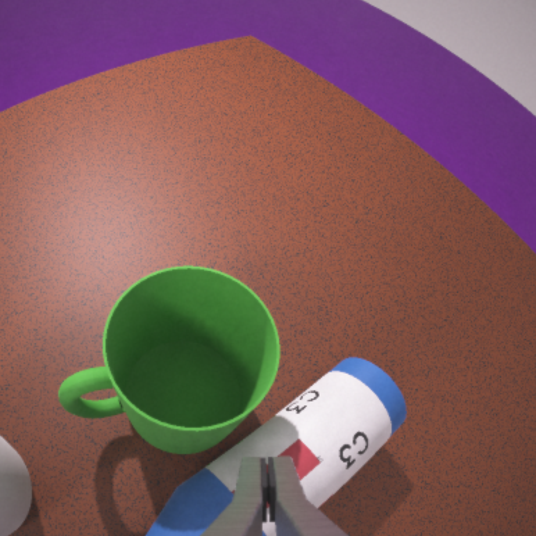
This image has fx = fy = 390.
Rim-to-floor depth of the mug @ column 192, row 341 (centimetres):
8.3 cm
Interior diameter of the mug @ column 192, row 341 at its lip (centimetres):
7.1 cm
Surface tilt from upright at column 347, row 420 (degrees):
86°
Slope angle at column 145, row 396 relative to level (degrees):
0°
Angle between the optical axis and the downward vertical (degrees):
37°
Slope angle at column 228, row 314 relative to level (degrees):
90°
